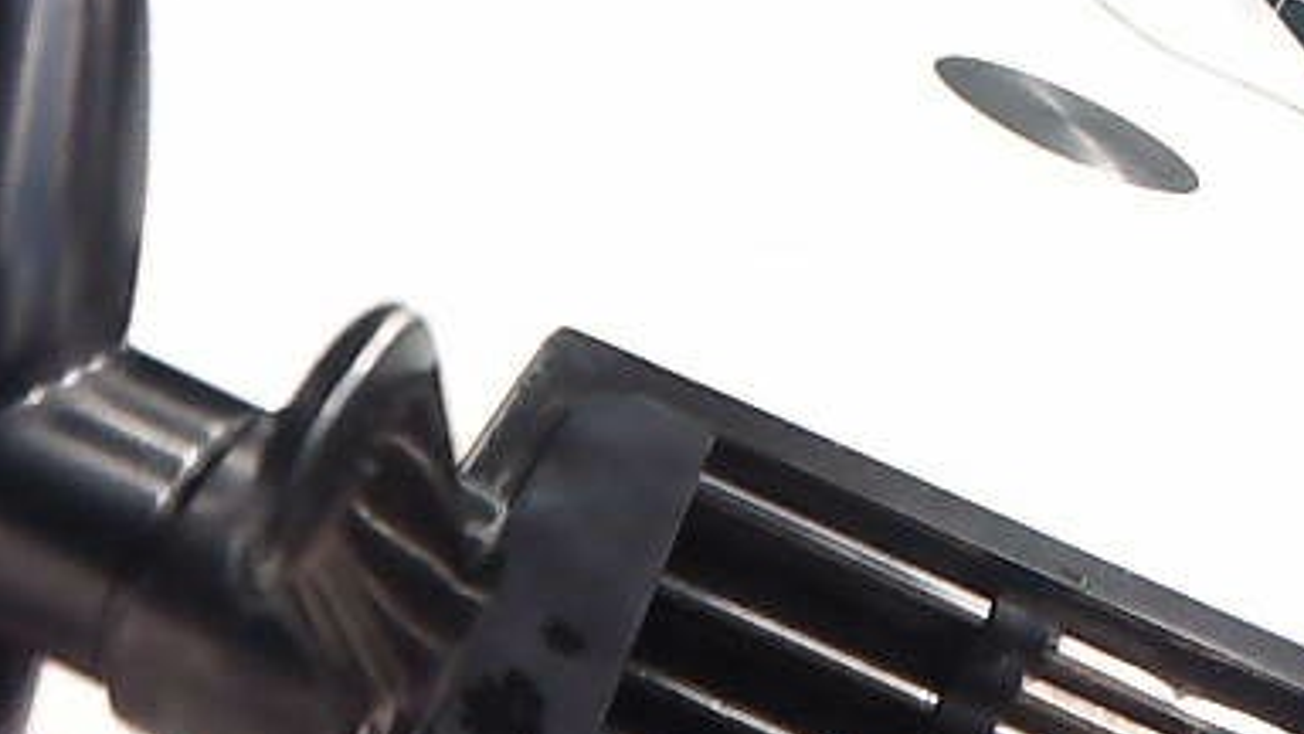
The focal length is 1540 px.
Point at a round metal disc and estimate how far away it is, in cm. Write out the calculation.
Location: (1034, 110)
Opposite edges: (943, 62), (1195, 188)
Size in the image = sqrt((1195 - 943)**2 + (188 - 62)**2) = 282 px
Actual size ~ 16.3 cm
Distance from the camera = focal length * actual size / size in the image = 1540 * 16.3 / 282 = 89.0 cm
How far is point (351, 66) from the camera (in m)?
0.526
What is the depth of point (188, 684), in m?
0.170
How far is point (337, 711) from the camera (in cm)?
16.8
